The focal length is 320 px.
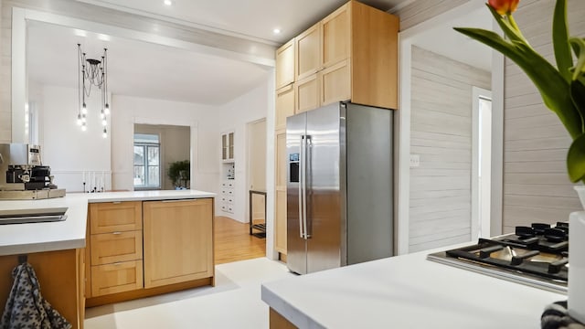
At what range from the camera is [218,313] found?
2564mm

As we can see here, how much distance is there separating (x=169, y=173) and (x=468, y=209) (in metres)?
8.33

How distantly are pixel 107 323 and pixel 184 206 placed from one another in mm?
1059

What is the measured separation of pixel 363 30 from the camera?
9.44ft

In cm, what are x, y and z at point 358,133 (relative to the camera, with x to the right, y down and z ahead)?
(59, -27, 286)

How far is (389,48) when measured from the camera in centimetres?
304

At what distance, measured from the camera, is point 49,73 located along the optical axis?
5.16 meters

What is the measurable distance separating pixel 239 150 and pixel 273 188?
2963 mm

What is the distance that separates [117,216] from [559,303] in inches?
115

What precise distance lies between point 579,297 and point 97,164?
285 inches

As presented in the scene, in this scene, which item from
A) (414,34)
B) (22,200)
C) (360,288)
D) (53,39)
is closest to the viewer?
(360,288)

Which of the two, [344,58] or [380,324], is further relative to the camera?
[344,58]

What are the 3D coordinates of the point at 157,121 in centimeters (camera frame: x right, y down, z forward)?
(-294, -95, 704)

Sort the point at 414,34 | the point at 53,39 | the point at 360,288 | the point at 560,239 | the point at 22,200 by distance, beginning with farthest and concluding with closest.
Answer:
the point at 53,39 > the point at 414,34 > the point at 22,200 > the point at 560,239 > the point at 360,288

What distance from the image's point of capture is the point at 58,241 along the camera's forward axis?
3.75 ft

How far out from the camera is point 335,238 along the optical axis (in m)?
2.82

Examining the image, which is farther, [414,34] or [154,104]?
[154,104]

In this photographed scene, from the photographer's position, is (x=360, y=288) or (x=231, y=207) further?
(x=231, y=207)

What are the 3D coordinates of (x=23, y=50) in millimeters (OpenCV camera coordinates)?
(-2285, -966, 2738)

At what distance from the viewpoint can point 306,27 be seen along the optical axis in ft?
11.7

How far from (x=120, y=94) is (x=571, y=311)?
741 cm

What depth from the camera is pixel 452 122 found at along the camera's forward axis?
359 cm

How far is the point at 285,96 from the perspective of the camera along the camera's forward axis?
380 cm
